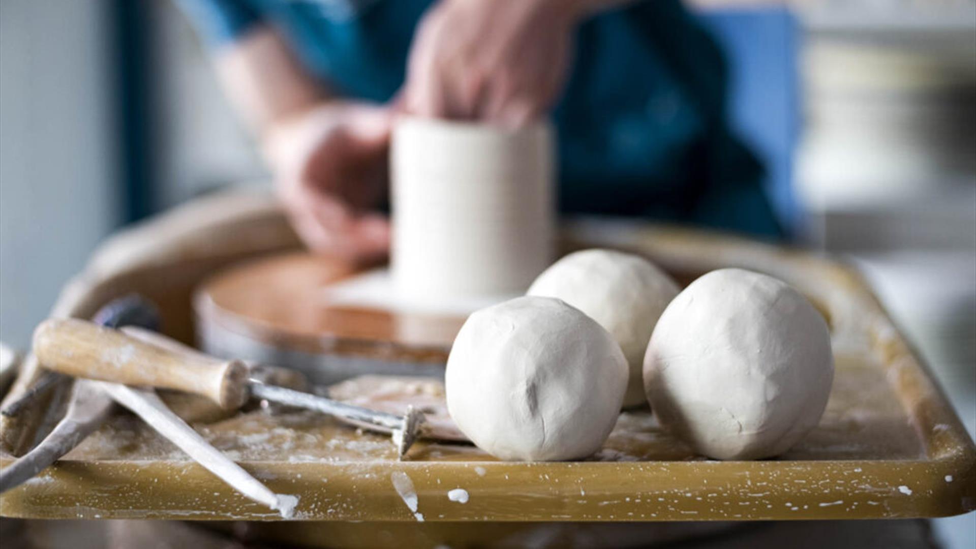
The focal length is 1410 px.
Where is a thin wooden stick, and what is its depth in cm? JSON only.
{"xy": [195, 446], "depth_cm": 60.9}
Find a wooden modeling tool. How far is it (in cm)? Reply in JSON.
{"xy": [192, 374], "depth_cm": 65.6}
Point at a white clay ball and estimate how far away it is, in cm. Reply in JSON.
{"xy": [740, 366], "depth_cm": 61.1}
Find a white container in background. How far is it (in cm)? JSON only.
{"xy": [470, 208], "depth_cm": 90.8}
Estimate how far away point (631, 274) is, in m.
0.685
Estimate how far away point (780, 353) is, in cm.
61.4
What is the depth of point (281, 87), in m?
1.347
